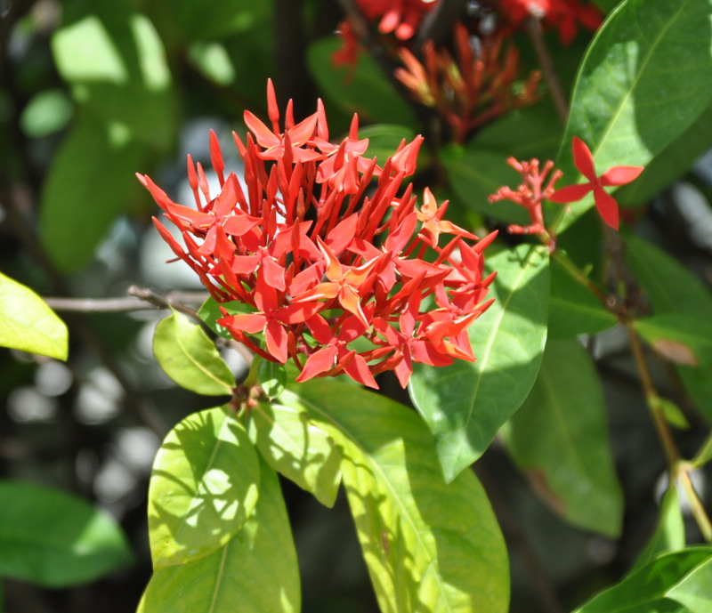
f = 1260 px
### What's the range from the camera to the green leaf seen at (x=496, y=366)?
around 32.3 centimetres

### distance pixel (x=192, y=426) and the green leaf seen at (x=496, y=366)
around 7.9 centimetres

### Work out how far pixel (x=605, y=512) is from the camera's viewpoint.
around 40.9 centimetres

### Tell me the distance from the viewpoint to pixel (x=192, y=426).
around 31.7 centimetres

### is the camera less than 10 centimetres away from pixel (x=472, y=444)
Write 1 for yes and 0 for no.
0

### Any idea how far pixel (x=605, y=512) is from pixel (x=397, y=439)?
around 10.4 centimetres

